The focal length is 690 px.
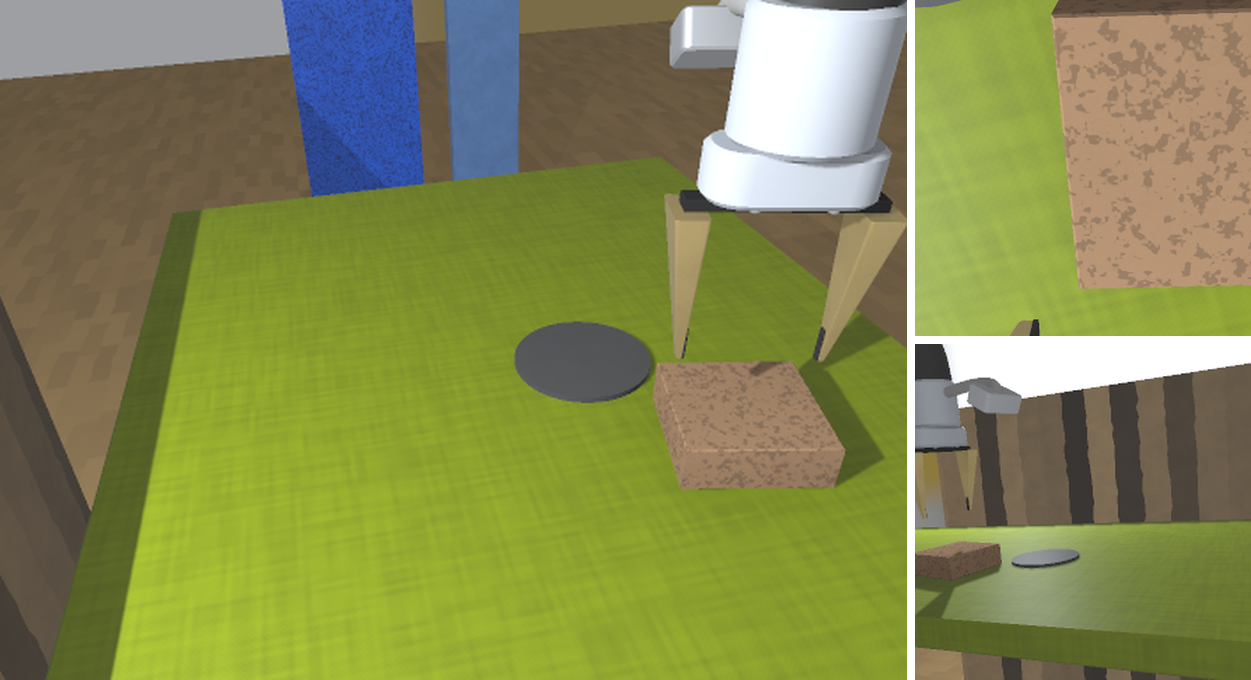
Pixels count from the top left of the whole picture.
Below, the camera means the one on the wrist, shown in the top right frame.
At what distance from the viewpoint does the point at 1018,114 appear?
21.6 cm

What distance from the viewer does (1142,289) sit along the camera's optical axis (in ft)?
0.792

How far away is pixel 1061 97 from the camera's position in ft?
0.597

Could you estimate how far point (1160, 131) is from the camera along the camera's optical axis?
0.183 m

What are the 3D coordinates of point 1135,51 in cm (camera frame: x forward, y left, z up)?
(17.4, -1.3, 2.9)

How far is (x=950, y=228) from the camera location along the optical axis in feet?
0.780

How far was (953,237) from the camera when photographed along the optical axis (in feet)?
0.784

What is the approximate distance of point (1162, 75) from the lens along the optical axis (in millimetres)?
176

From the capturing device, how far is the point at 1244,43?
0.559ft

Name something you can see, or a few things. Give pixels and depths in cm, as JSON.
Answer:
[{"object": "box", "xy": [1220, 130], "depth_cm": 18.1}]
